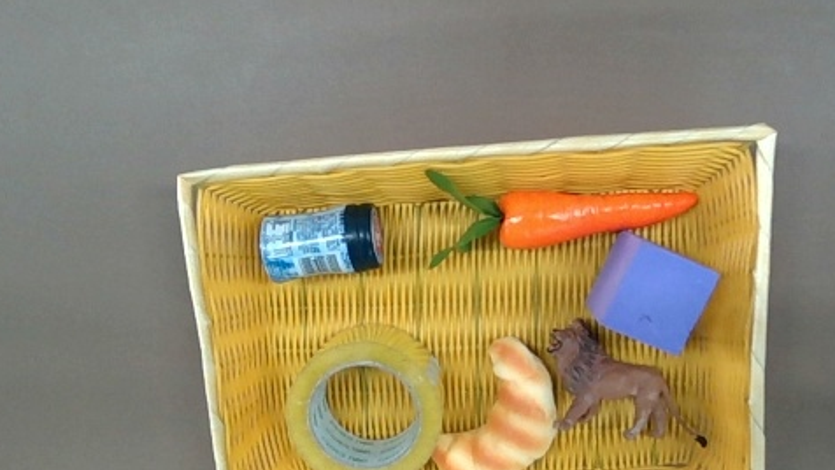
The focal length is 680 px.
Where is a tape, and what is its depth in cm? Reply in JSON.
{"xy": [349, 458], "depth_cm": 49.2}
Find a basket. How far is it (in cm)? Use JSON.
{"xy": [264, 327], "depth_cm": 52.4}
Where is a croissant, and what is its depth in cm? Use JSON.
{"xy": [497, 449], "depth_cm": 50.1}
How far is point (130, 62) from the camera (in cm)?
50.1
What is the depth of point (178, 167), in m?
0.513
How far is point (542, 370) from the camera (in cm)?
50.3
